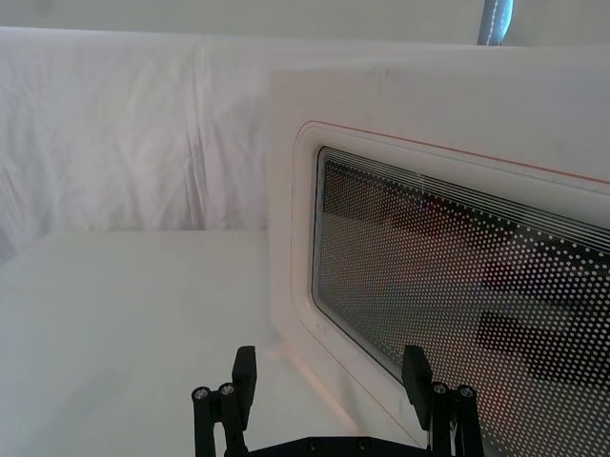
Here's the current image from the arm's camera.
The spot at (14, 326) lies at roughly 15.1 inches from the camera.
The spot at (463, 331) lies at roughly 7.4 inches from the camera.
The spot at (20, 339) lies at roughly 14.4 inches from the camera.
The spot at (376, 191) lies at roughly 8.7 inches from the camera.
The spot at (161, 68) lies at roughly 23.2 inches from the camera.
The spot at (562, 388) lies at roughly 6.0 inches from the camera.
